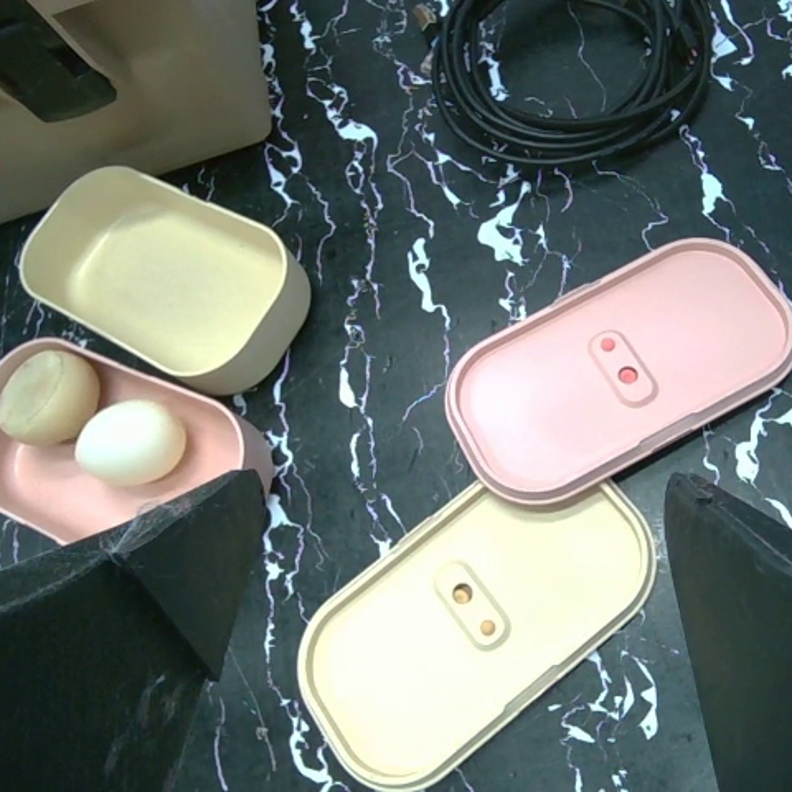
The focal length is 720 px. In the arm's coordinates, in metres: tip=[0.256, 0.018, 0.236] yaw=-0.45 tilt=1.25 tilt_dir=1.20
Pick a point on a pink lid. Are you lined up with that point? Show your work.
Pink lid: at (665, 342)
Spot straight below the gripper: (577, 598)
Offset right in the picture ~ 0.054 m
Offset up in the picture ~ 0.132 m
Picture right, in the arm's axes = (cos(yaw), sin(yaw)) = (cos(-0.45), sin(-0.45)) = (0.900, -0.435)
Picture up, in the arm's axes = (-sin(yaw), cos(yaw)) = (0.435, 0.900)
Move = offset right * picture right + offset up * picture up = 0.054 * (0.900, -0.435) + 0.132 * (0.435, 0.900) = (0.106, 0.095) m
New position = tip + move = (0.256, 0.018) + (0.106, 0.095) = (0.362, 0.113) m
Distance to move = sqrt(0.106**2 + 0.095**2) = 0.142 m
Lined up (within 0.02 m)? 0.142 >= 0.02, so no
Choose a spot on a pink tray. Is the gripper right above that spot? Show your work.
Pink tray: at (28, 482)
Spot straight below the gripper: (577, 598)
Offset right in the picture ~ -0.333 m
Offset up in the picture ~ 0.078 m
Picture right, in the arm's axes = (cos(yaw), sin(yaw)) = (cos(-0.45), sin(-0.45)) = (0.900, -0.435)
Picture up, in the arm's axes = (-sin(yaw), cos(yaw)) = (0.435, 0.900)
Move = offset right * picture right + offset up * picture up = -0.333 * (0.900, -0.435) + 0.078 * (0.435, 0.900) = (-0.266, 0.215) m
New position = tip + move = (0.256, 0.018) + (-0.266, 0.215) = (-0.010, 0.233) m
Distance to move = sqrt((-0.266)**2 + 0.215**2) = 0.342 m
Lined up (within 0.02 m)? 0.342 >= 0.02, so no
